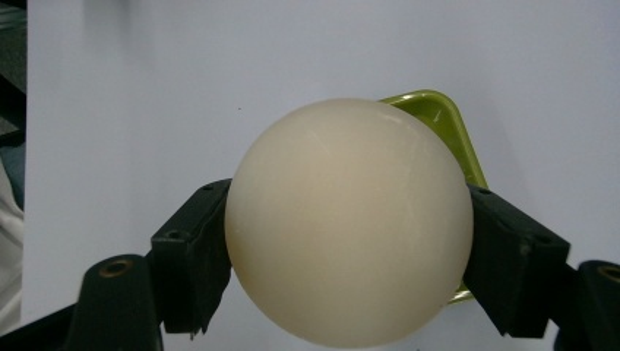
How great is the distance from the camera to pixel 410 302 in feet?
0.211

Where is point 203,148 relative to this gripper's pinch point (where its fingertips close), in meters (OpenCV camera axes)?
(-0.088, -0.029, 0.128)

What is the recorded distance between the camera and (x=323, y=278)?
0.063m

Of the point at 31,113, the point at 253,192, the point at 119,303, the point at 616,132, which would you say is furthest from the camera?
the point at 31,113

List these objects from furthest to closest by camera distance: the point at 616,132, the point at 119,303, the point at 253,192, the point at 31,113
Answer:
the point at 31,113, the point at 616,132, the point at 253,192, the point at 119,303

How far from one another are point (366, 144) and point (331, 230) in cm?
2.0

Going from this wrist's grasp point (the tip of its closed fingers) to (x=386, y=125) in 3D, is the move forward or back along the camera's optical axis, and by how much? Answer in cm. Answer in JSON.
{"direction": "back", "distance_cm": 4.0}

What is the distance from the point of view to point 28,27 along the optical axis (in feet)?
0.901

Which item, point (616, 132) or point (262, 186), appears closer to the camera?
point (262, 186)

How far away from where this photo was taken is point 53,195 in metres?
0.237

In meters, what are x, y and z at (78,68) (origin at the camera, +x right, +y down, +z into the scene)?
(-0.192, -0.091, 0.263)

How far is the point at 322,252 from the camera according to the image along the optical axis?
0.062 meters

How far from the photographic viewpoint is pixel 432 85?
244 millimetres

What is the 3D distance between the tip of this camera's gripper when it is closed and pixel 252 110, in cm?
15.5

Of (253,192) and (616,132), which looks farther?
(616,132)

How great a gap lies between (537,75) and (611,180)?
0.298ft

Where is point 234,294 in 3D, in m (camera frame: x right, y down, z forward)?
(-0.050, 0.080, 0.215)

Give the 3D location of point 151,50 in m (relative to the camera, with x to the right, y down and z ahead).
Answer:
(-0.131, -0.105, 0.263)

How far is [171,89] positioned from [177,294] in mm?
230

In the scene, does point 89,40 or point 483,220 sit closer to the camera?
point 483,220

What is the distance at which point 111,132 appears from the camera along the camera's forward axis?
0.811 ft

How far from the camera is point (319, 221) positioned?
0.206 feet

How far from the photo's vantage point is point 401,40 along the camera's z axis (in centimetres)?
25.4

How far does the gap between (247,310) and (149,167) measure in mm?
128

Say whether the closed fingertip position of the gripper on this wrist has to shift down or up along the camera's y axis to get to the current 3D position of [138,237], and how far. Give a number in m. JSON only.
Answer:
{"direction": "down", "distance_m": 0.036}

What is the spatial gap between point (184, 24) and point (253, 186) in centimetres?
25.3

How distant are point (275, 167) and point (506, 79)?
0.244 metres
